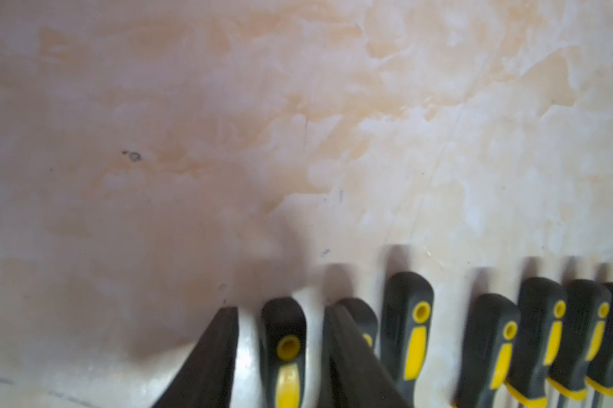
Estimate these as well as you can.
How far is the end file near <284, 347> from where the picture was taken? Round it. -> 0.09 m
